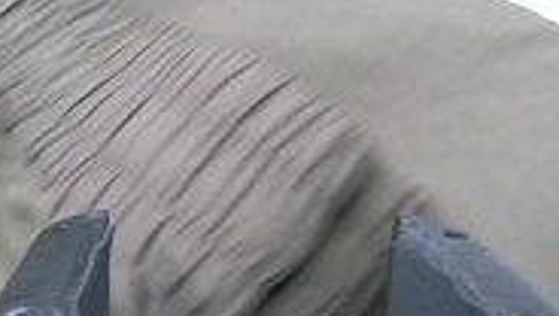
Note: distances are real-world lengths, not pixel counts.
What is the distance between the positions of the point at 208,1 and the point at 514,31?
0.362 ft

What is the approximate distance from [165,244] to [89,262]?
0.097 m

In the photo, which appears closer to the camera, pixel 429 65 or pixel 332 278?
pixel 332 278

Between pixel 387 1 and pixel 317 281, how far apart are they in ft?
0.394

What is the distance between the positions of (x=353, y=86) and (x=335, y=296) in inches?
3.42

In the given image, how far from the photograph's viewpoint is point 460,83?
0.231 meters

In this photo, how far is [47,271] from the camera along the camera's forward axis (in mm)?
79

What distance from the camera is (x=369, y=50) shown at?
9.49 inches

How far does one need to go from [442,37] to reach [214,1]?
0.086 meters

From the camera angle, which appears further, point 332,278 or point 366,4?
point 366,4

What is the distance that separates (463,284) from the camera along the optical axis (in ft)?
0.268

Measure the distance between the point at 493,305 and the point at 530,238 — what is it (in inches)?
4.94

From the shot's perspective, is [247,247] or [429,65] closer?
[247,247]

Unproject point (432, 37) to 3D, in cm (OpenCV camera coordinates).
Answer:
(5.1, -4.0, 24.0)

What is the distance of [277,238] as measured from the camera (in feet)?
0.563

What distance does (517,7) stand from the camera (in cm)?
24.2

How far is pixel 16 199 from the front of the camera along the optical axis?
20.9 centimetres

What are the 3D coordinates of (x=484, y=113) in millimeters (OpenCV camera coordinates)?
(64, -13, 224)

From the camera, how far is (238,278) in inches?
6.59

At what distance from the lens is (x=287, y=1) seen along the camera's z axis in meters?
0.256

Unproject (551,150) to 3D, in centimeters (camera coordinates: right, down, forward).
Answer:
(8.0, -0.2, 21.2)
